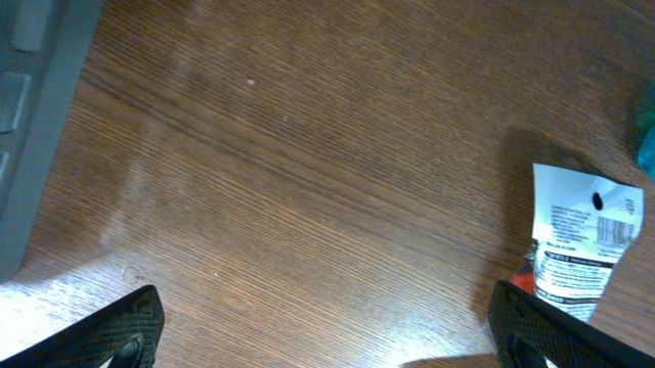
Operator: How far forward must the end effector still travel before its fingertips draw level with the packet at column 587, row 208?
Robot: The approach-axis offset between the TCP and the packet at column 587, row 208 is 7.8 centimeters.
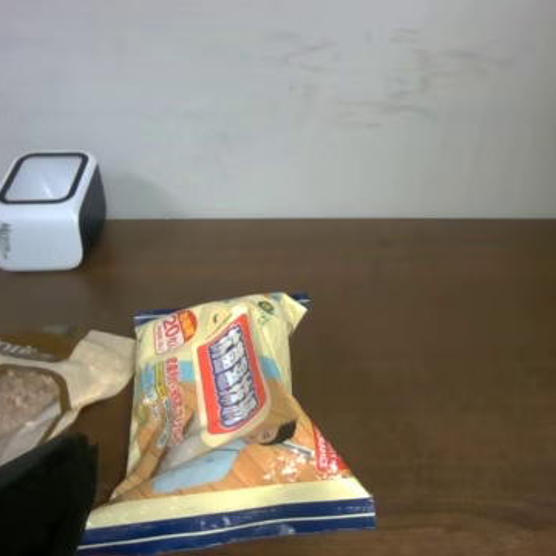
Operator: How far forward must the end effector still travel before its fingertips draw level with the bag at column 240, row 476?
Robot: The approach-axis offset between the TCP and the bag at column 240, row 476 is 10.1 centimeters.
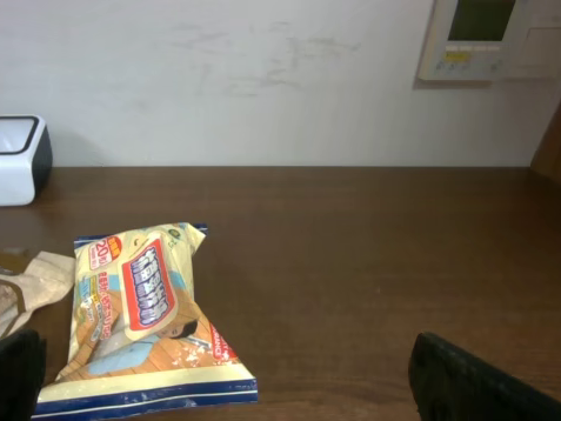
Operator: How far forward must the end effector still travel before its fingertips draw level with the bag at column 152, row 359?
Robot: The approach-axis offset between the TCP and the bag at column 152, row 359 is 10.3 centimeters.
